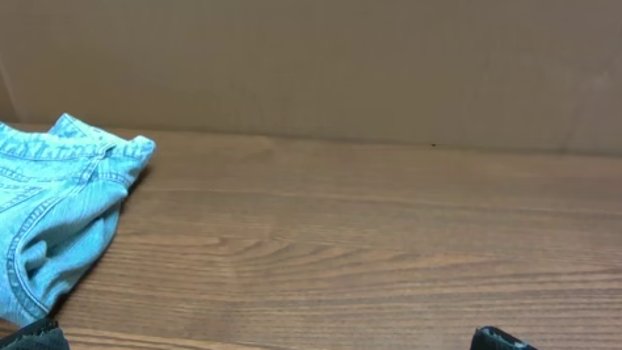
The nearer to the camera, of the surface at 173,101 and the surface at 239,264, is the surface at 239,264.
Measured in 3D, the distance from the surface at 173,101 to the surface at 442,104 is 372 millimeters.
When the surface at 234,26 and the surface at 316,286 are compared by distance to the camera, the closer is the surface at 316,286.
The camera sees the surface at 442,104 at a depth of 596 millimeters.
